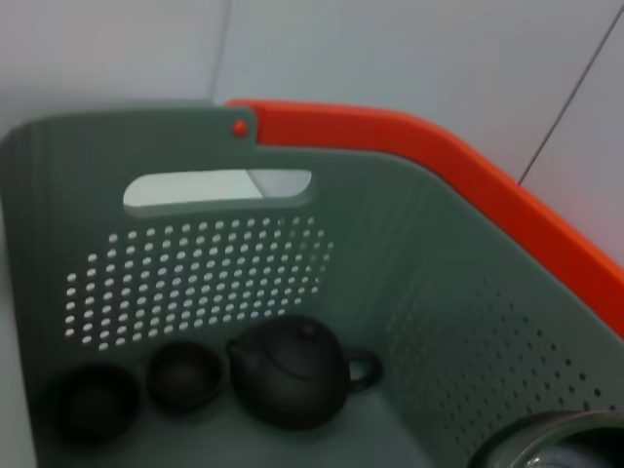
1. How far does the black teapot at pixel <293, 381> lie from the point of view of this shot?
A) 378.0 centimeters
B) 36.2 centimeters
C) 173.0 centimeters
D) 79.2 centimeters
B
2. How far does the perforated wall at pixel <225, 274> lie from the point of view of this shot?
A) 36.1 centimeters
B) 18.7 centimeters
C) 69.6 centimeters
A
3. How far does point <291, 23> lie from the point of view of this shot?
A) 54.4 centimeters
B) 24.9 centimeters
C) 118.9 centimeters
A
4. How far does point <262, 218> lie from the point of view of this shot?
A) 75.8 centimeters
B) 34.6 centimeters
B
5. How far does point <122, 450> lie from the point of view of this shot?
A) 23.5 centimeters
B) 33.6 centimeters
B
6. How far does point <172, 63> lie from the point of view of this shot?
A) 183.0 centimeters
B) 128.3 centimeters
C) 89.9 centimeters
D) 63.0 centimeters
D
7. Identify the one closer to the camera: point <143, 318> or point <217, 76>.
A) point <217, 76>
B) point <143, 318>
B
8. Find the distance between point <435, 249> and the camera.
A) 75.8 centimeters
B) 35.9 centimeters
B
